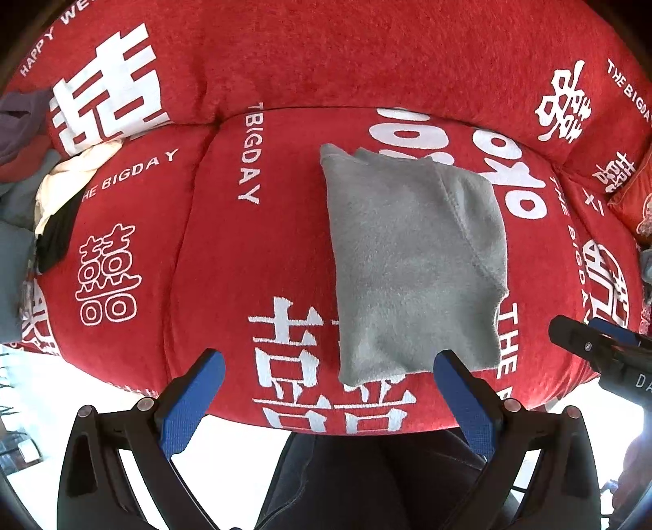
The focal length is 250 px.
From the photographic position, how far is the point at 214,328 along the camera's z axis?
11.83 inches

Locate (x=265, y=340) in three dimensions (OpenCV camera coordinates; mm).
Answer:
(-77, 77, 293)

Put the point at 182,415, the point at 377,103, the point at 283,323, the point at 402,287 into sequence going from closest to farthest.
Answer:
the point at 182,415
the point at 402,287
the point at 283,323
the point at 377,103

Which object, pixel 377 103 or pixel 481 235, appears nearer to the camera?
pixel 481 235

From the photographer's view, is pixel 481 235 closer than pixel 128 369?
Yes

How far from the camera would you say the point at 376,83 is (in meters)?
0.29

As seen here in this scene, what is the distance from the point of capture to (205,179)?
359 millimetres

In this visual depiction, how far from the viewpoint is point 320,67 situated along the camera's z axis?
0.27 meters

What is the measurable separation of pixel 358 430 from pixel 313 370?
11.9 centimetres

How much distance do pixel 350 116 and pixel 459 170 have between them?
20.2 cm

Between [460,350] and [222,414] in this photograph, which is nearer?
[460,350]

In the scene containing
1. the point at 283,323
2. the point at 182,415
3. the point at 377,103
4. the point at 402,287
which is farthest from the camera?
the point at 377,103

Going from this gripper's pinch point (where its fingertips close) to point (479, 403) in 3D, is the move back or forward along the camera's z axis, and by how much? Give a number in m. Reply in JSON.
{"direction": "back", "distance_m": 0.064}

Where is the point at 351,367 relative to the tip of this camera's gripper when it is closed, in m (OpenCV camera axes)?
(0.024, 0.059, 0.119)

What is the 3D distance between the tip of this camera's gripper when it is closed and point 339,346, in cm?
13.9

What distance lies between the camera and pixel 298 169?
1.107ft

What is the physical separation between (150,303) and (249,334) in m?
0.18

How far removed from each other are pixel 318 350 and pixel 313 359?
1.4 centimetres

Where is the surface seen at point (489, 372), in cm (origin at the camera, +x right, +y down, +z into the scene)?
(22.7, 13.4, 28.2)

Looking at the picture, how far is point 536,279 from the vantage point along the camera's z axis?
294mm

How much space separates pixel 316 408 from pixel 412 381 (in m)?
0.13

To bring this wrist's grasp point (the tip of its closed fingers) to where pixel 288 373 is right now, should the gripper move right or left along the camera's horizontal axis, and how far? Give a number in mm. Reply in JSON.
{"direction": "left", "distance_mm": 48}

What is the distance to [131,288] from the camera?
1.023 feet

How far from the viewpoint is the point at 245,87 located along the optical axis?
29.9cm

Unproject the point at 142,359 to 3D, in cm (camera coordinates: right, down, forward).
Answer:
(-29.7, 13.2, 30.5)

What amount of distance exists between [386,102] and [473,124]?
0.18m

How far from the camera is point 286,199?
0.33 meters
